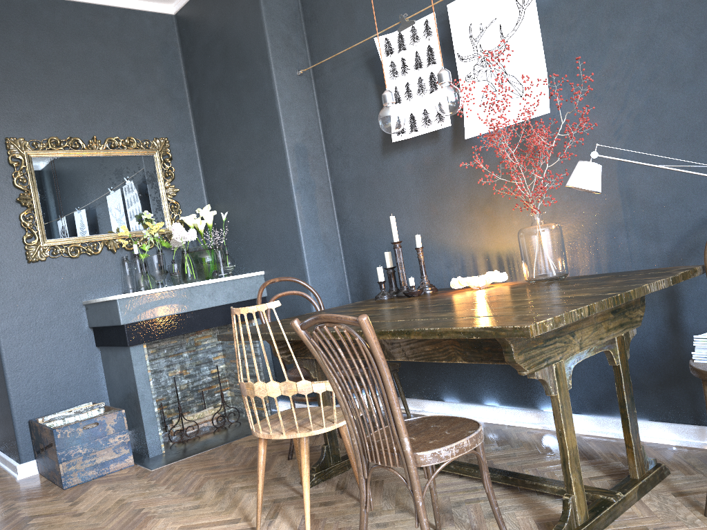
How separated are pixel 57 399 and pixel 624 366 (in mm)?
3269

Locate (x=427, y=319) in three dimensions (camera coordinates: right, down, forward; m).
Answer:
(0.23, 0.14, 1.94)

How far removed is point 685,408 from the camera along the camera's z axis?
2.44 m

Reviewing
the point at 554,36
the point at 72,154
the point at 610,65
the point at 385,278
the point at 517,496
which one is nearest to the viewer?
the point at 517,496

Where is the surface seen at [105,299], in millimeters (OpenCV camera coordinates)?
(-1454, 143, 3587)

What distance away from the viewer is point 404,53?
315 centimetres

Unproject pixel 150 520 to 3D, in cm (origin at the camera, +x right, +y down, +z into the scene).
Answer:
(-86, 104, 259)

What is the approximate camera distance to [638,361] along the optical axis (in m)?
2.56

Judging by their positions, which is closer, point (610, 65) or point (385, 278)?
point (610, 65)

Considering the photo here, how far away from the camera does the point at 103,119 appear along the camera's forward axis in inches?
162

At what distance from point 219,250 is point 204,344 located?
737 mm

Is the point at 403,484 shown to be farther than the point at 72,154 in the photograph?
No

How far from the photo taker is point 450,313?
1977mm

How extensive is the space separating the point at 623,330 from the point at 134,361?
266cm

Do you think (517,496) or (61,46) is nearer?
(517,496)

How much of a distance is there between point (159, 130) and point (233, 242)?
0.96 meters

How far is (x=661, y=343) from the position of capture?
2.47 metres

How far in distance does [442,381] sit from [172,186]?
2.35 meters

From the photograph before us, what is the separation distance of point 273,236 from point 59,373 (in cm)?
158

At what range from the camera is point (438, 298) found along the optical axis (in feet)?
8.56

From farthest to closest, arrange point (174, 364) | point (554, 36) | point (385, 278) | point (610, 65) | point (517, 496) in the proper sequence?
point (174, 364)
point (385, 278)
point (554, 36)
point (610, 65)
point (517, 496)

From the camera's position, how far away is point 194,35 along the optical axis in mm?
4346

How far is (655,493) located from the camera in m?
2.07
